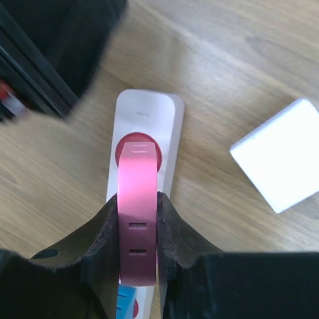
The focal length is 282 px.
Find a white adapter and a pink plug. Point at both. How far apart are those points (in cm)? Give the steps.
White adapter: pixel (294, 153), depth ≈ 17.4 cm
Pink plug: pixel (138, 176), depth ≈ 11.9 cm
Gap across the image ≈ 9.6 cm
Depth gap = 17.4 - 11.9 = 5.5 cm
Straight-line distance = √(gap across the image² + depth gap²) = √(9.6² + 5.5²) = 11.1 cm
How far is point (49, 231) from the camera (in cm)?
29.2
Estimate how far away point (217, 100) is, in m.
0.211
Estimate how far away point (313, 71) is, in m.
0.187
